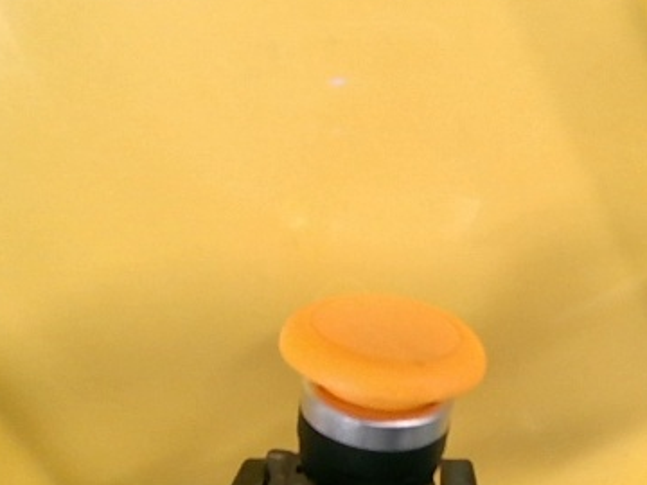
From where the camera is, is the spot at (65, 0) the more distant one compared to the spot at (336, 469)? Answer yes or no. Yes.
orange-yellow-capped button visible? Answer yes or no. Yes.
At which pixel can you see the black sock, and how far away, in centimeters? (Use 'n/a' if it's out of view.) n/a
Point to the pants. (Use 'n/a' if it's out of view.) n/a
